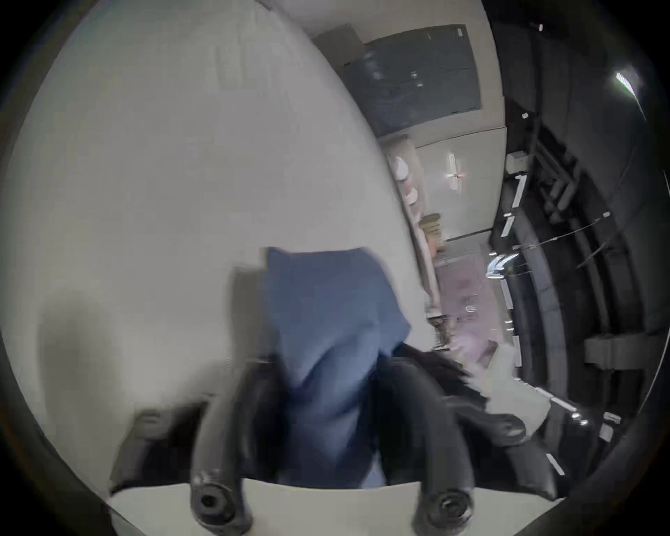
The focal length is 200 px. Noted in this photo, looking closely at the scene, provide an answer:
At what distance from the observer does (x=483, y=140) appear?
234.3 cm

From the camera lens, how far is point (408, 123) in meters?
2.352

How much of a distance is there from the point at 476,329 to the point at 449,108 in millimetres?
6363

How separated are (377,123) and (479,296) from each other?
20.004 feet

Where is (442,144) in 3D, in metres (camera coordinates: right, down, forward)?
(1.798, -2.068, 2.613)

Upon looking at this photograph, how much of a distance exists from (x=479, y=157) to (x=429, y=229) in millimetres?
2266

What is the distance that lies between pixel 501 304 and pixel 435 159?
459.3 centimetres

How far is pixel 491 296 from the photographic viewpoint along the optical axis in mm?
4962

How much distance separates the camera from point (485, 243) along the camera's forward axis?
5515 mm

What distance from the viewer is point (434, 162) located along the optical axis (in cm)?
297.5

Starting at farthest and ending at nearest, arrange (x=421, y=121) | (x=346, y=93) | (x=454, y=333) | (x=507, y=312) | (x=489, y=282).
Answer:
(x=454, y=333), (x=489, y=282), (x=507, y=312), (x=421, y=121), (x=346, y=93)

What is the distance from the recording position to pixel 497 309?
4.616 meters

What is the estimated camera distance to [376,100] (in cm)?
204.5

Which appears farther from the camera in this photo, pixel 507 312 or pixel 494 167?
pixel 507 312

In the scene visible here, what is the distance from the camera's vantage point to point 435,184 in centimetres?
345.1

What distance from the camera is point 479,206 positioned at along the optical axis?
3959 mm

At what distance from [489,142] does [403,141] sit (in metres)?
1.727

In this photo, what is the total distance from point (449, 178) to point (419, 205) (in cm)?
91.2

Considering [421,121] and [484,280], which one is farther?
[484,280]

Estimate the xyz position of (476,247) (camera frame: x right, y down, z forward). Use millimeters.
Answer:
(4955, -696, 5811)

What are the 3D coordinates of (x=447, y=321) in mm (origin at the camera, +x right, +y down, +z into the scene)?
(4164, 2006, 6436)

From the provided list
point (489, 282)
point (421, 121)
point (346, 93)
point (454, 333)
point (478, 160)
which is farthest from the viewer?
point (454, 333)

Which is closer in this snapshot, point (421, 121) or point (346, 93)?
point (346, 93)
